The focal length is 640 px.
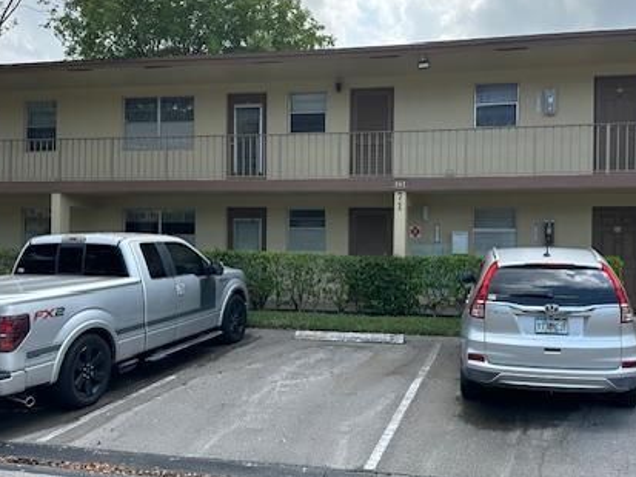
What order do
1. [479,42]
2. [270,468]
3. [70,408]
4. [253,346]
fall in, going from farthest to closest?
[479,42]
[253,346]
[70,408]
[270,468]

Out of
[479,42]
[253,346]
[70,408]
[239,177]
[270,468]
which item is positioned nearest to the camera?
[270,468]

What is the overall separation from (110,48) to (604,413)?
25.8 metres

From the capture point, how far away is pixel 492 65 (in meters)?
12.8

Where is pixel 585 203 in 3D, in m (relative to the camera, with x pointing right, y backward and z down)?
(5.63, -13.01, -0.73)

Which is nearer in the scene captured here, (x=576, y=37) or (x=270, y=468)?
(x=270, y=468)

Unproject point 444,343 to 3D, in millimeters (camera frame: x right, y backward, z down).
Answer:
(1965, -9777, 1636)

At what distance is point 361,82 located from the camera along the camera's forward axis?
14.2 m

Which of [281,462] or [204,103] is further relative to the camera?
[204,103]

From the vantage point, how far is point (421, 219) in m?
13.9

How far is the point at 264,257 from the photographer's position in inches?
487

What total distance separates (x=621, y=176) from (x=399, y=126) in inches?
188

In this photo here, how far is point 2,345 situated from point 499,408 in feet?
15.5

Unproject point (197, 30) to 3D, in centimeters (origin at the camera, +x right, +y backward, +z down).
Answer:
(-485, -2600, -847)

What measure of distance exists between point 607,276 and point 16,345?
17.9 ft

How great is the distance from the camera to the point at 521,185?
12.0m

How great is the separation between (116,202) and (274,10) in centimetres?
1395

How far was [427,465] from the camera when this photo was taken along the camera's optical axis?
5146 millimetres

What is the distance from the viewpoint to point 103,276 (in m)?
7.71

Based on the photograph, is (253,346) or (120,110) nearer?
(253,346)

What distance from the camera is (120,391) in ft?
24.3

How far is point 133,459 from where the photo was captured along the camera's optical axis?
5.44 meters

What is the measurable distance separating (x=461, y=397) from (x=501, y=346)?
1.22 metres
